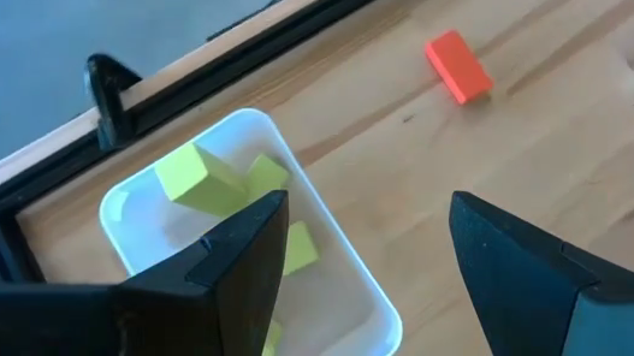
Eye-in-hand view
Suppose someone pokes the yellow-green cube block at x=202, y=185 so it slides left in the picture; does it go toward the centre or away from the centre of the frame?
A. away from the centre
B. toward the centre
A. away from the centre
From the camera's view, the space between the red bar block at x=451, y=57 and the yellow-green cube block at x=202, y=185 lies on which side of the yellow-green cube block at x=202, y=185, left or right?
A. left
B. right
B. right
